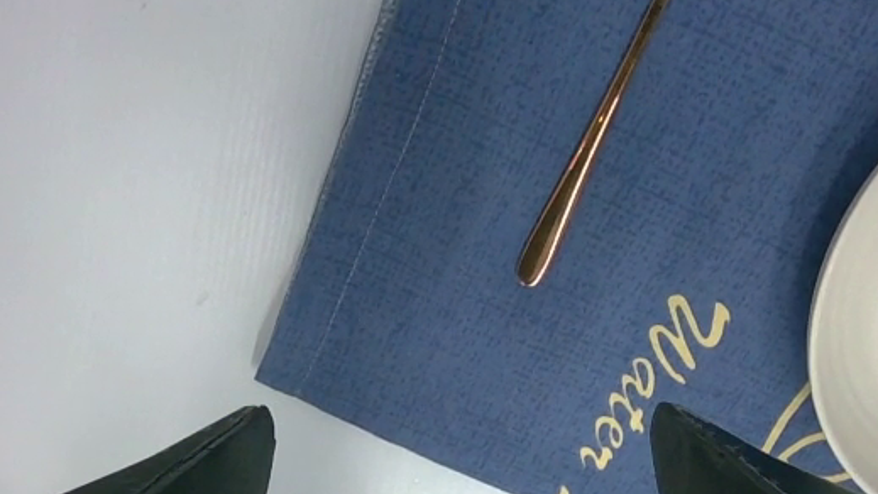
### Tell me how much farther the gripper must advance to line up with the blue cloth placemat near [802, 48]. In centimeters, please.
13.5 centimeters

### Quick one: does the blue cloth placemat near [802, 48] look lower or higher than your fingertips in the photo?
higher

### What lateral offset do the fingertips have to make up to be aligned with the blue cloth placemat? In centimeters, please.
11.4 centimeters right

